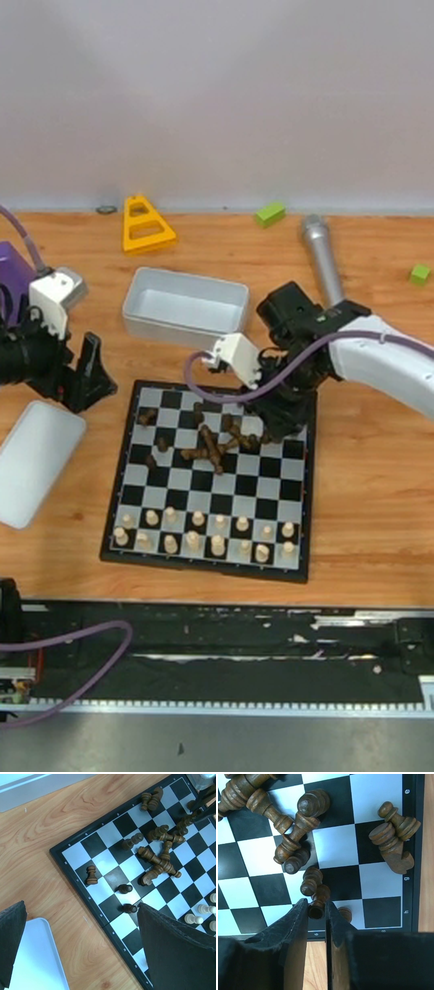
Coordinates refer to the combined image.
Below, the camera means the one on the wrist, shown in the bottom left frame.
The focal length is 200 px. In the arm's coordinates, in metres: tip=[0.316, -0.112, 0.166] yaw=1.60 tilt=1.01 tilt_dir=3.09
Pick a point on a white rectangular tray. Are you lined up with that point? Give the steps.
White rectangular tray: at (24, 792)
Spot straight below the gripper: (68, 906)
Offset right in the image ≈ -0.067 m
Offset up in the image ≈ 0.159 m
Image right, in the arm's axes = (cos(yaw), sin(yaw)) = (cos(1.60), sin(1.60)) = (-0.029, 1.000)
Image up, in the arm's axes = (-sin(yaw), cos(yaw)) = (-1.000, -0.029)
Move = offset right · image right + offset up · image up = -0.067 · (-0.029, 1.000) + 0.159 · (-1.000, -0.029) = (-0.157, -0.072) m
New position = tip + move = (0.316, -0.112) + (-0.157, -0.072) = (0.159, -0.184) m
Distance to move = √((-0.157)² + (-0.072)²) = 0.173 m
Lined up (within 0.02 m)? 0.173 ≥ 0.02, so no
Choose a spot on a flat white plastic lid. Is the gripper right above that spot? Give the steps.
Flat white plastic lid: at (37, 953)
Spot straight below the gripper: (68, 906)
Offset right in the image ≈ -0.044 m
Offset up in the image ≈ -0.070 m
Image right, in the arm's axes = (cos(yaw), sin(yaw)) = (cos(1.60), sin(1.60)) = (-0.029, 1.000)
Image up, in the arm's axes = (-sin(yaw), cos(yaw)) = (-1.000, -0.029)
Move = offset right · image right + offset up · image up = -0.044 · (-0.029, 1.000) + (-0.070) · (-1.000, -0.029) = (0.071, -0.042) m
New position = tip + move = (0.316, -0.112) + (0.071, -0.042) = (0.387, -0.154) m
Distance to move = √(0.071² + (-0.042)²) = 0.082 m
Lined up (within 0.02 m)? 0.082 ≥ 0.02, so no
